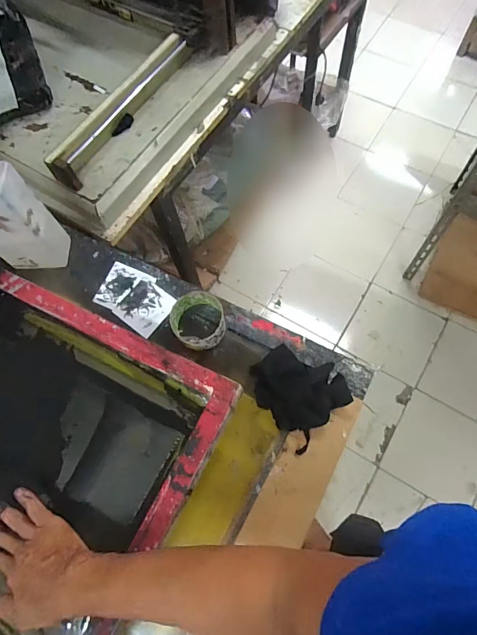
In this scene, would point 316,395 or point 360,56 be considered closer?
point 316,395

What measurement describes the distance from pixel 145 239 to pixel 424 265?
3.404ft

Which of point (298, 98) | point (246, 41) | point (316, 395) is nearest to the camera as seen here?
point (316, 395)

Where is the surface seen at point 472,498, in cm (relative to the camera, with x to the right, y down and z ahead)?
(72.3, 56.0, 120.1)

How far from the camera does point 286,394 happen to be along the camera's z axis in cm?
54.4

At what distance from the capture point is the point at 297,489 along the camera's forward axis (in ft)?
1.741

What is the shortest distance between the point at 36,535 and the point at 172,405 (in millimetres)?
212

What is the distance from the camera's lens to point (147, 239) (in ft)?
4.354

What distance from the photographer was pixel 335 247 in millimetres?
1530

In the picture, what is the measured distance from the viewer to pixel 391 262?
150.5cm

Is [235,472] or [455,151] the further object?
[455,151]

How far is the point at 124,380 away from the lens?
0.557 meters

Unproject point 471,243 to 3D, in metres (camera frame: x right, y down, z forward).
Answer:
(0.890, -0.282, 1.480)

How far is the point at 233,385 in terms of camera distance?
1.649 ft

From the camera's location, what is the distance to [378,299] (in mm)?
1440

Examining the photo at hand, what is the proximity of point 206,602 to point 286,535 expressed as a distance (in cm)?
21.4

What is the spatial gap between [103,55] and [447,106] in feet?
5.984

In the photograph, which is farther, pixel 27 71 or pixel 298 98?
pixel 298 98

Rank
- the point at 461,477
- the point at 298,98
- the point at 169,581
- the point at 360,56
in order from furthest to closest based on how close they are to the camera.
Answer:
the point at 360,56, the point at 298,98, the point at 461,477, the point at 169,581

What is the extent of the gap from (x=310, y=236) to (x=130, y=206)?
0.902 meters

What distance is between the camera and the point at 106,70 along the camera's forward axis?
861mm

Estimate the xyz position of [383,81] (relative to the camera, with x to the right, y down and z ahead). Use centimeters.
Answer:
(75.4, -123.0, 201.5)

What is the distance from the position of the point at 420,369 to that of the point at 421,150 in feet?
3.384
